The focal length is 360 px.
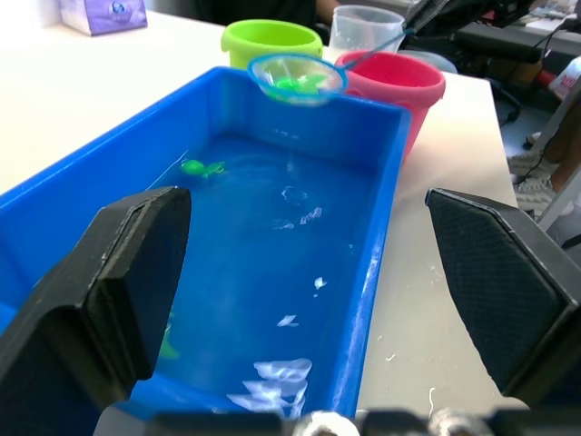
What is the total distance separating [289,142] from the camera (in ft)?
1.154

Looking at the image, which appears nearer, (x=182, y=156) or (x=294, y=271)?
(x=294, y=271)

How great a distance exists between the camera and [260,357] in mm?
198

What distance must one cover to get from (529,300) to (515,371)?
15mm

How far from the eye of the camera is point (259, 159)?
34.7 cm

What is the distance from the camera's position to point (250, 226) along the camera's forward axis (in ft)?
0.916

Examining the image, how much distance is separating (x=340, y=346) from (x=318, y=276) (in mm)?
103

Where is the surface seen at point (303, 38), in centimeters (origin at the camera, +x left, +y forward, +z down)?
(-1.9, 41.5, -21.2)

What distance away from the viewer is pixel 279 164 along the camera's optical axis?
34.2cm

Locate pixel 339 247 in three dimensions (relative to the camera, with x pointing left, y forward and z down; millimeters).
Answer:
(-39, 266, 21)

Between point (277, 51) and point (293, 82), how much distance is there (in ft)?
0.208

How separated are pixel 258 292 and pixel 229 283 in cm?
2.1

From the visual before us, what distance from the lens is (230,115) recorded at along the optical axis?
0.354 metres

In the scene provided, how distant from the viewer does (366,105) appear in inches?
11.99

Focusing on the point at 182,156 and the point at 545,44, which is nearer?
the point at 182,156

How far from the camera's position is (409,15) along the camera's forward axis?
308mm

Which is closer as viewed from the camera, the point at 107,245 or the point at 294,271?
the point at 107,245
